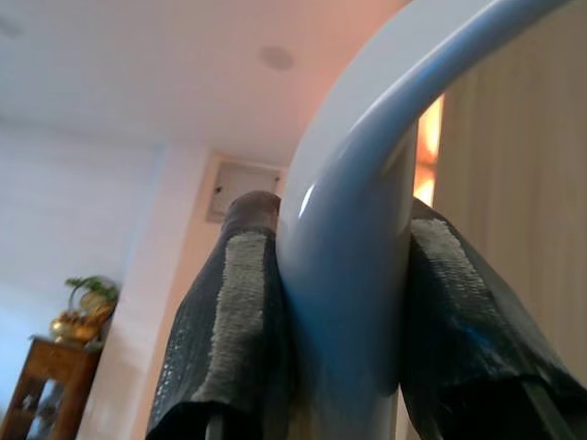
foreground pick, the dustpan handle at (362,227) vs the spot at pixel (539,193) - the dustpan handle at (362,227)
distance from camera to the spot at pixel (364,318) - 6.3 cm
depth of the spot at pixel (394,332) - 6.7 cm
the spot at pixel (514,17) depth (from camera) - 6.7 cm
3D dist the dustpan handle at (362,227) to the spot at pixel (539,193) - 93.8 cm
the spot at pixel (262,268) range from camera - 6.2 cm
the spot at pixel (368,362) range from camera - 6.7 cm
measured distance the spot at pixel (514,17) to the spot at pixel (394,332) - 5.4 cm
